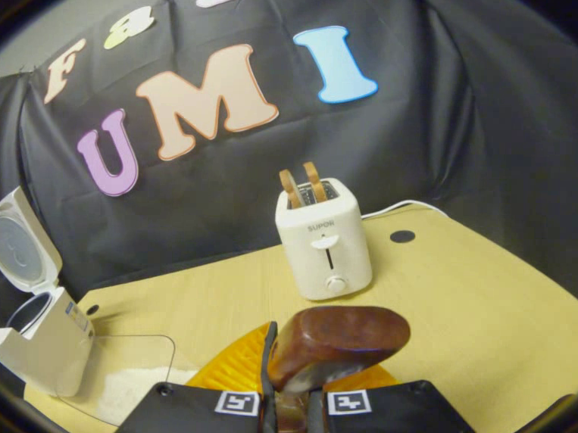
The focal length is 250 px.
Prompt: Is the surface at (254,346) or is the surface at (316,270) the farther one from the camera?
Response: The surface at (316,270).

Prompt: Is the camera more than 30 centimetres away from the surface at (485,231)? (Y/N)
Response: Y.

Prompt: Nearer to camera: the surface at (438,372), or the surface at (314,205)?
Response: The surface at (438,372).

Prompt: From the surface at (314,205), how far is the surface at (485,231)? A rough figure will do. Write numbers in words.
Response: Sixty-nine centimetres.

